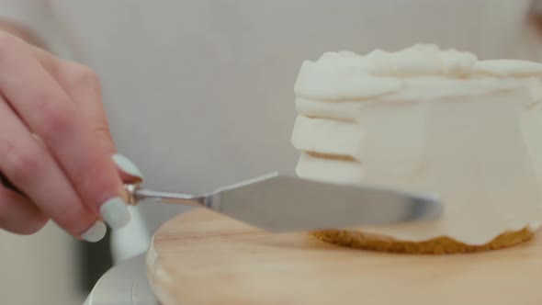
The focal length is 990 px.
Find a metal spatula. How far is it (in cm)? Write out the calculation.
Position in the image: (304, 203)
Edges: (130, 195), (442, 208)
Apparent size = sqrt((442 - 130)^2 + (208 - 195)^2) = 312 px
Actual size: about 15.5 cm
Distance = focal length * actual size / apparent size = 990 * 15.5 / 312 = 49.2 cm
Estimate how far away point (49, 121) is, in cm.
47.1
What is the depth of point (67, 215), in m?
0.482
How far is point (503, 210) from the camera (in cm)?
51.6
